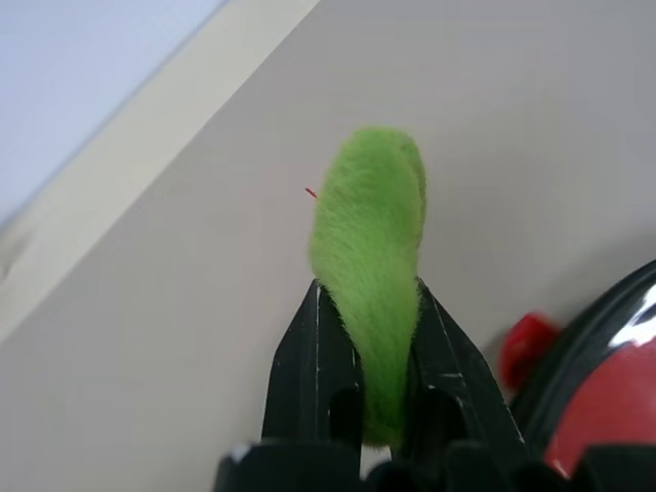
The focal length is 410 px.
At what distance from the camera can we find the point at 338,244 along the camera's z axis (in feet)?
0.239

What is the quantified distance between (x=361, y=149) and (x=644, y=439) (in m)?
0.112

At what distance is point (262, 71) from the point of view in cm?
35.9

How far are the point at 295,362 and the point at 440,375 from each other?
0.023 m

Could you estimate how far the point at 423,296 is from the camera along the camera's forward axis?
0.079 metres

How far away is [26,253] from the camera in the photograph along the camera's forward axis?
0.374 metres

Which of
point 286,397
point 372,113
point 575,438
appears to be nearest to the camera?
point 286,397

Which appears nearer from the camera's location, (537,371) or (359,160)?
(359,160)

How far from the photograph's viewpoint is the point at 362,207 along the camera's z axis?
73mm

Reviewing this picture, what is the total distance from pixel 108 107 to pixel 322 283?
0.488 metres

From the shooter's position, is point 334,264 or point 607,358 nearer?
point 334,264

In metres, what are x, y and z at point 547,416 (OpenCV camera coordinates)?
(0.062, 0.047, 0.113)

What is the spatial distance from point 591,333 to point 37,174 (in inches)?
20.37

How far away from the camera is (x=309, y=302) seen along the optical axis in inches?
3.05

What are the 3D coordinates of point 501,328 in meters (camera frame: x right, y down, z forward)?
(0.062, 0.028, 0.142)

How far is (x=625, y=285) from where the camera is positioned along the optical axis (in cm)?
12.1

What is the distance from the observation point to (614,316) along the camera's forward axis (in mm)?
120

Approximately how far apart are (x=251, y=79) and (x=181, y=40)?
19.5 centimetres

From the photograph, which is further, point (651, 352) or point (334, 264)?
point (651, 352)

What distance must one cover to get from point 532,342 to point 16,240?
455 mm

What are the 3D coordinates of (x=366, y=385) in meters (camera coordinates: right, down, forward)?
(0.006, 0.023, 0.066)

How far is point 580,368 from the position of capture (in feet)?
0.384

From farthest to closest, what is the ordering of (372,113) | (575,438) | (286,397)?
(372,113), (575,438), (286,397)
